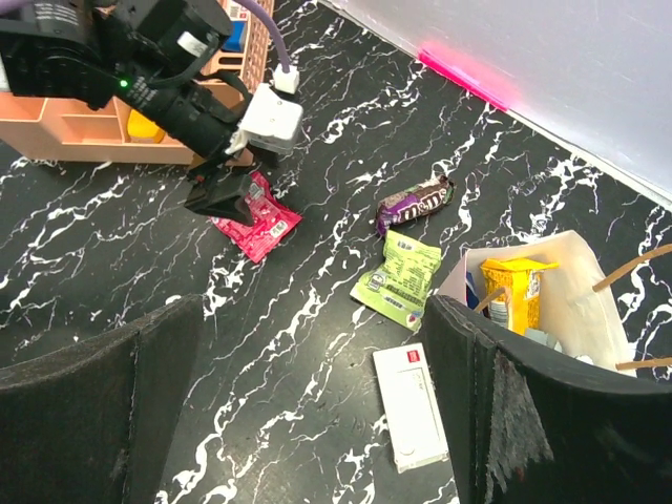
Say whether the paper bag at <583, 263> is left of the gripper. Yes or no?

no

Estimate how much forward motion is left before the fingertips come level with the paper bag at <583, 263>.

The axial distance from the jaws to the paper bag at <583, 263> is 4.3 in.

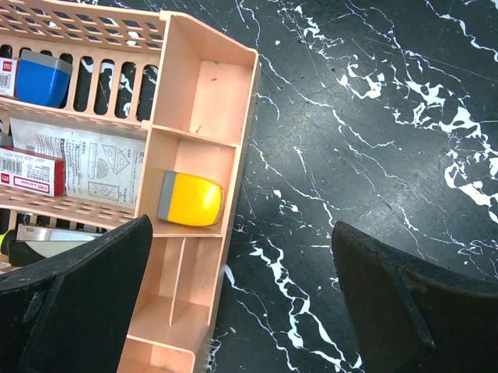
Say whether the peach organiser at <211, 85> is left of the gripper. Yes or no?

yes

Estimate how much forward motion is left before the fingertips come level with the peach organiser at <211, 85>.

The axial distance from the jaws to the peach organiser at <211, 85> is 7.5 in.

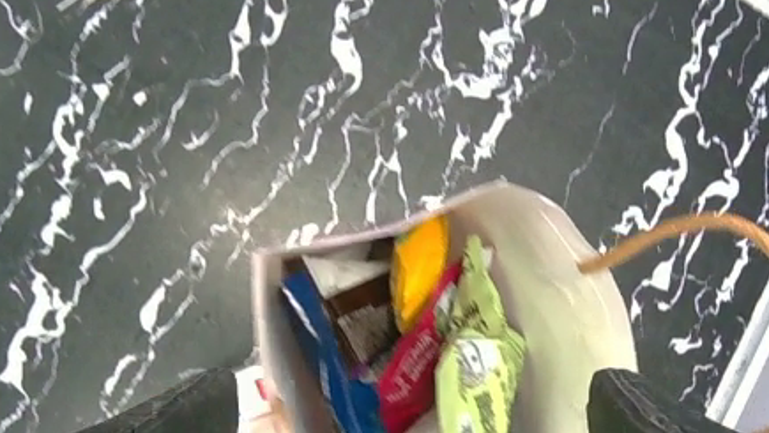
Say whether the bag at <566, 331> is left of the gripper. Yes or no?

no

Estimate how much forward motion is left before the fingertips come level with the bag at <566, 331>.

The axial distance from the jaws to the bag at <566, 331> is 3.4 in.

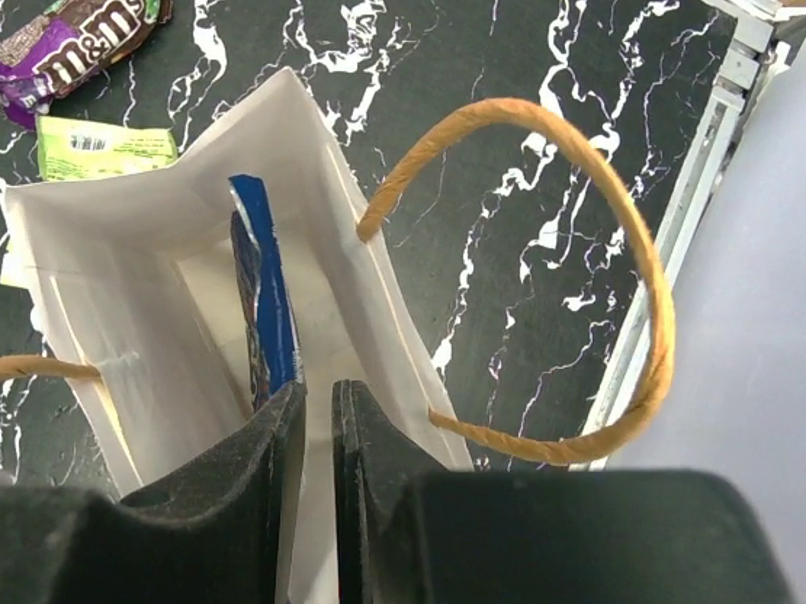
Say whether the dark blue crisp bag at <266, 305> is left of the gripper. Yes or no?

yes

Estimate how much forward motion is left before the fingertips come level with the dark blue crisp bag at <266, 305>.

The axial distance from the jaws to the dark blue crisp bag at <266, 305> is 1.3 in.

